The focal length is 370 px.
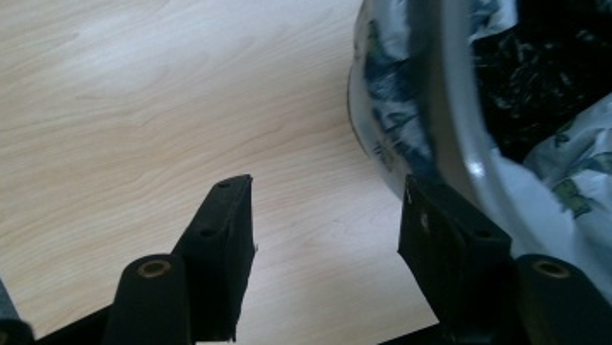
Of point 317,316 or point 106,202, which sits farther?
point 317,316

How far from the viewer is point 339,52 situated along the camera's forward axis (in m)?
0.389

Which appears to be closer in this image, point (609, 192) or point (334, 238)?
point (609, 192)

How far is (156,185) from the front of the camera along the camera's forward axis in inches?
15.26

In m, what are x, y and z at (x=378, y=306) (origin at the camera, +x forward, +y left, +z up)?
(0.421, -0.082, -0.153)

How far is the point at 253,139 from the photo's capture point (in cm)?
39.1

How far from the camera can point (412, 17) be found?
0.116 metres

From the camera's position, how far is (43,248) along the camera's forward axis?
38.6cm

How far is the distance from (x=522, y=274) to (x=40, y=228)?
45.5 cm

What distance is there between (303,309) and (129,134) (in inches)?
10.60

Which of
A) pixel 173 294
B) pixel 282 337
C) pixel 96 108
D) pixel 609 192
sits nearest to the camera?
pixel 173 294

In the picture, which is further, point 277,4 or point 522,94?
point 277,4

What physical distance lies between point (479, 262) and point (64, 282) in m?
0.449

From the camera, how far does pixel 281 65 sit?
1.265 ft

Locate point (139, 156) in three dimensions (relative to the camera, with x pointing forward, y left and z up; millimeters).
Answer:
(383, 175, 17)

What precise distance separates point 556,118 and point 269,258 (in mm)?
288

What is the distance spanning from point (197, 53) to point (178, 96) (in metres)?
0.047

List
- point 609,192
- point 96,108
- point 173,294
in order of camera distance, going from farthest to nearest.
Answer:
1. point 96,108
2. point 609,192
3. point 173,294

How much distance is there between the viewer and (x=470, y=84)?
108 mm

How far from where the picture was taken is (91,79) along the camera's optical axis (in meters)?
0.373

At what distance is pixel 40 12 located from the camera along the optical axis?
1.193 feet

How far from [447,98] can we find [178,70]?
0.329m

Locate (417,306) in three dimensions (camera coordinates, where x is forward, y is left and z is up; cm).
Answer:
(42.4, -12.8, -15.4)
